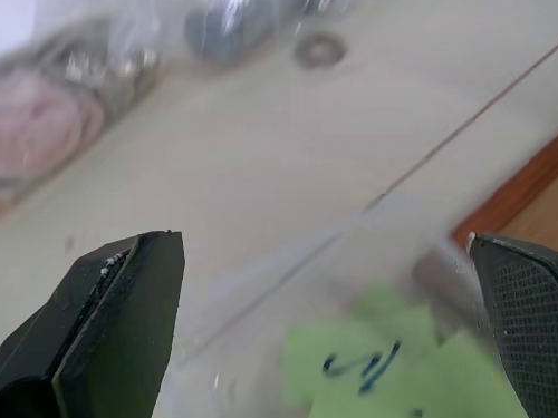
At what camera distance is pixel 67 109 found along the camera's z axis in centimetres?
35.2

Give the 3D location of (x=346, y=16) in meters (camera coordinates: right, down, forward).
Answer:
(0.062, -0.179, 0.405)

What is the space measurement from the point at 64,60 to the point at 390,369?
0.346 m

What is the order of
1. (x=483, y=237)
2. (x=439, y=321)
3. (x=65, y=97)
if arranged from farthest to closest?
1. (x=65, y=97)
2. (x=439, y=321)
3. (x=483, y=237)

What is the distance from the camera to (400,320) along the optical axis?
0.205 meters

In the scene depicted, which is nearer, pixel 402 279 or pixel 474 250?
pixel 474 250

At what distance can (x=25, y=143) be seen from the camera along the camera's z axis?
0.343 m

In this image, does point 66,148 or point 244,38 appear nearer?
point 66,148

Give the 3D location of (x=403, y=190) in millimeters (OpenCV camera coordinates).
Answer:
(77, -12, 274)

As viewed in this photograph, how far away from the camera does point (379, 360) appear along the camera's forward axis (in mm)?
194

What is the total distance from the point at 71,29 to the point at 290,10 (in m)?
0.192

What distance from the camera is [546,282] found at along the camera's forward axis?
0.075 m

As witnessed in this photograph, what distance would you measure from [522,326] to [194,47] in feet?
1.210

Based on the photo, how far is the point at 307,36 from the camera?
0.398 meters

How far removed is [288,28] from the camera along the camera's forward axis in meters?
0.411

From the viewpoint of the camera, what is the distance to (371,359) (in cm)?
19.6

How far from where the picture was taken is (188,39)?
0.382 metres

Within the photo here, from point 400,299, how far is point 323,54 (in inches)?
9.57

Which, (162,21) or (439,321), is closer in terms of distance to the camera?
(439,321)

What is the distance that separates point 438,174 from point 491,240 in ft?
0.624

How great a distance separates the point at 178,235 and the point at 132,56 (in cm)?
31.6

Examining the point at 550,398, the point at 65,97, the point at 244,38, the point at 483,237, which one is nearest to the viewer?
the point at 550,398

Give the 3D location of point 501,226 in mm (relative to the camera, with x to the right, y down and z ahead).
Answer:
(121, 10, 238)
